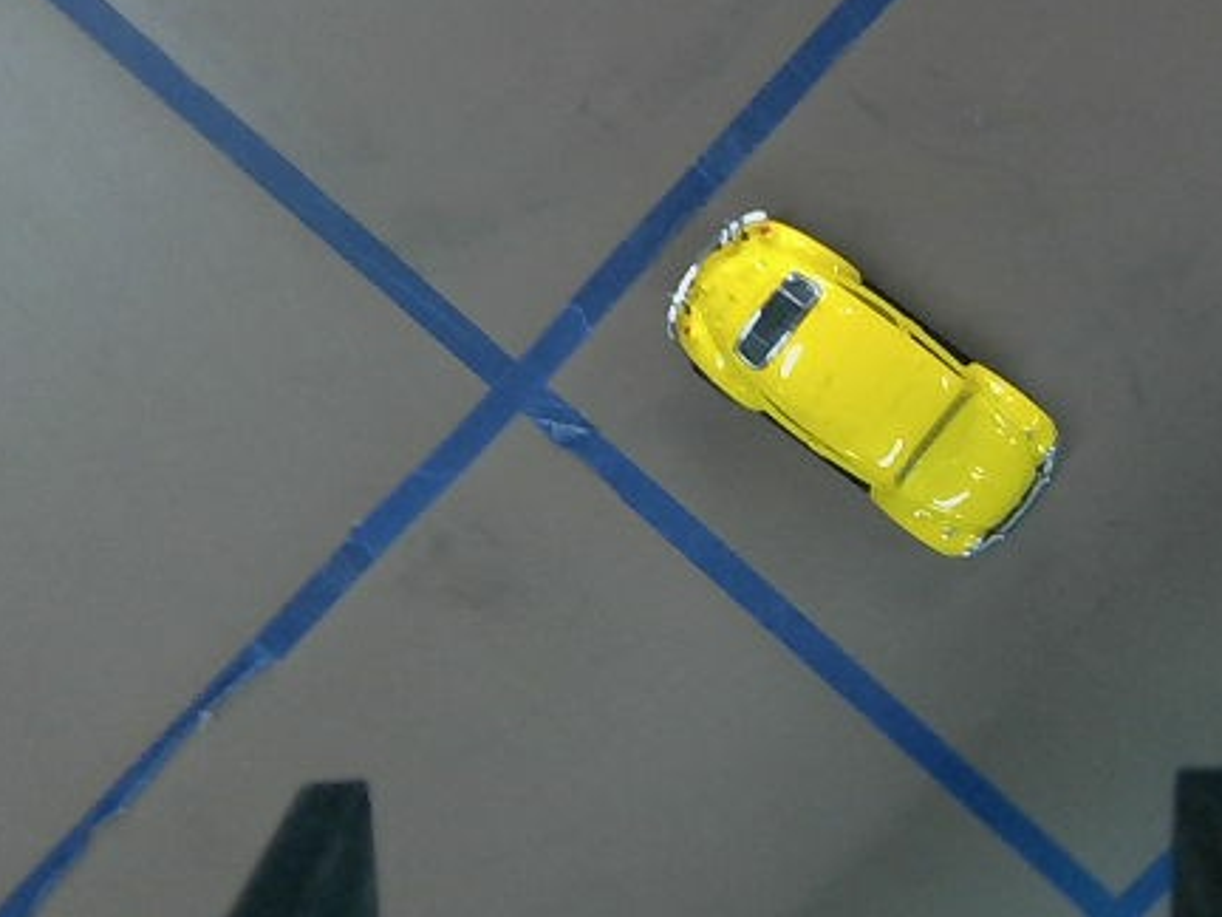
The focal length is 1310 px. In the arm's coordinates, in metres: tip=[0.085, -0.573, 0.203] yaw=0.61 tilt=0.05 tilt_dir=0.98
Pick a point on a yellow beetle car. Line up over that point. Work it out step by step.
Yellow beetle car: pixel (779, 318)
Spot straight below the gripper: (676, 485)
Gap right in the image ≈ 0.026 m
Gap up in the image ≈ 0.049 m
Image right, in the arm's axes = (cos(yaw), sin(yaw)) = (cos(0.61), sin(0.61)) = (0.820, 0.573)
Image up, in the arm's axes = (-sin(yaw), cos(yaw)) = (-0.573, 0.820)
Move = gap right * image right + gap up * image up = 0.026 * (0.820, 0.573) + 0.049 * (-0.573, 0.820) = (-0.007, 0.055) m
Target = tip + move = (0.085, -0.573) + (-0.007, 0.055) = (0.078, -0.518) m
Distance to move = sqrt((-0.007)^2 + 0.055^2) = 0.055 m
Lined up before the move (within 0.02 m)? 0.055 >= 0.02, so no
